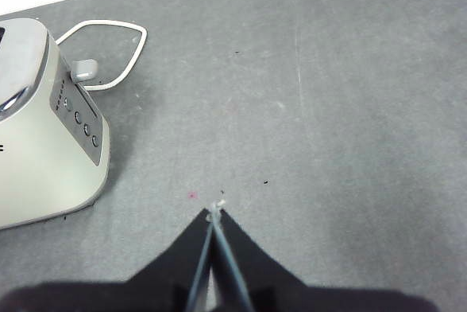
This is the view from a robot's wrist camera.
> Does the button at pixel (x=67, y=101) lie to the left of the gripper? Yes or no?
Yes
> Hey, is the toaster more than 20 cm away from the gripper's fingertips if you measure in a straight line? Yes or no?
Yes
> Does a forward move of 47 cm take the gripper's fingertips past the button? Yes or no?
Yes
